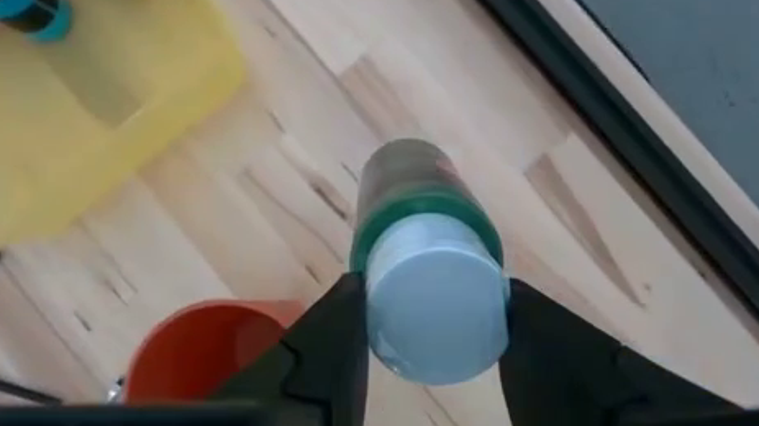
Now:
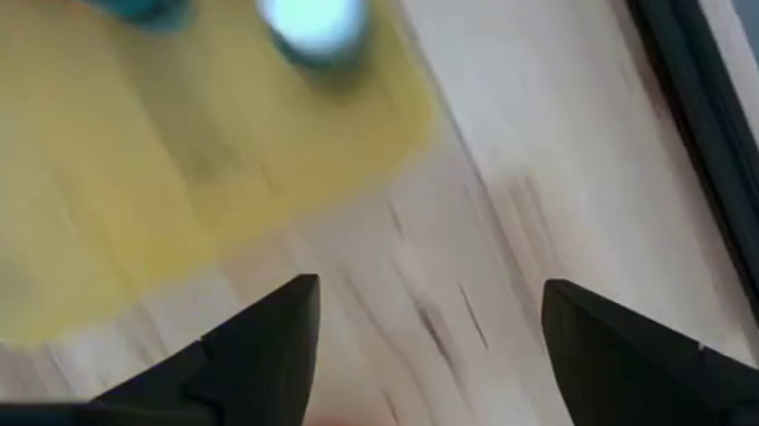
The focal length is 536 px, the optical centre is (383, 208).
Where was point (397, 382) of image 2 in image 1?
[312, 251]
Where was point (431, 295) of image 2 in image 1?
[320, 173]
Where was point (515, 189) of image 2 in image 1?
[362, 74]
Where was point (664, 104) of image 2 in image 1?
out of view
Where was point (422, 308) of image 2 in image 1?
[315, 184]
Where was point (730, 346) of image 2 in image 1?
[574, 152]
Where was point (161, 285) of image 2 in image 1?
[109, 222]
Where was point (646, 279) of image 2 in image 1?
[486, 116]
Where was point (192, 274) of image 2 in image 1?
[131, 206]
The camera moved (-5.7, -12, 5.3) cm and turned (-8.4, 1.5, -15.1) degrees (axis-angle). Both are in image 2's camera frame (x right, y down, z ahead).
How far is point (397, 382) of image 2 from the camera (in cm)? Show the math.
Match in image 1: (312, 251)
Lens distortion: small
Corrected for the turn = (312, 251) rotated by (8.4, -1.5, 15.1) degrees = (299, 151)
Disparity in y = 151 - 382 = -231 px
Pixels from centre = 151 - 208 = -57 px
Depth = (focal length * move down - pixels from centre * move ahead) / disparity = (536 * (-12) - (-57) * 5.3) / (-231) = (-6432 - (-302.1)) / (-231) = -6129.9 / (-231) = 26.5 cm
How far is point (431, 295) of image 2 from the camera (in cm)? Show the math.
Match in image 1: (320, 173)
Lens distortion: small
Corrected for the turn = (320, 173) rotated by (8.4, -1.5, 15.1) degrees = (326, 76)
Disparity in y = 76 - 295 = -219 px
Pixels from centre = 76 - 208 = -132 px
Depth = (focal length * move down - pixels from centre * move ahead) / disparity = (536 * (-12) - (-132) * 5.3) / (-219) = (-6432 - (-699.6)) / (-219) = -5732.4 / (-219) = 26.2 cm
